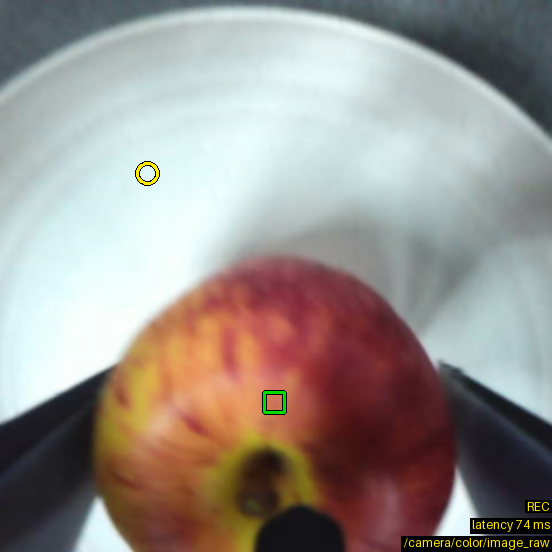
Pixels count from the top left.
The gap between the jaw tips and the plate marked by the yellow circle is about 7 centimeters.
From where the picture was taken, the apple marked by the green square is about 8 centimeters away.
